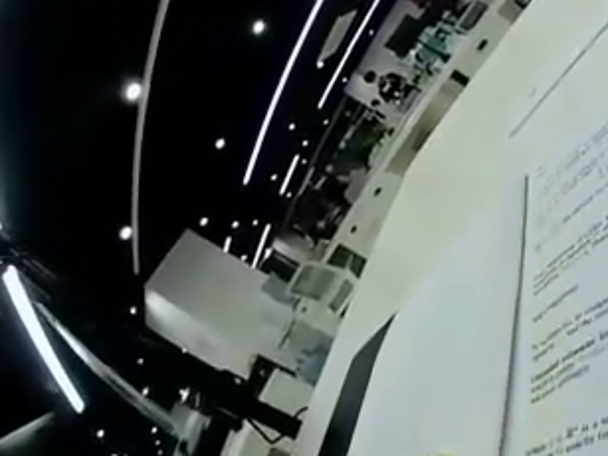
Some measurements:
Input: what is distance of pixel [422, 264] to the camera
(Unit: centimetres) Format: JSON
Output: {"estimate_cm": 40.2}
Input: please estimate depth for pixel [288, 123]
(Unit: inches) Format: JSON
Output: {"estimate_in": 227.4}
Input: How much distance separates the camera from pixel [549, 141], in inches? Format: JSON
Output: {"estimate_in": 9.8}
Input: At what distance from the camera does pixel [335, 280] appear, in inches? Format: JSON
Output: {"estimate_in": 129.0}
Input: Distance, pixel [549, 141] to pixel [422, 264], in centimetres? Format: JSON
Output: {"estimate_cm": 18.9}
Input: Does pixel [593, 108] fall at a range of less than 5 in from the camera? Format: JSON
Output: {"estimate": false}
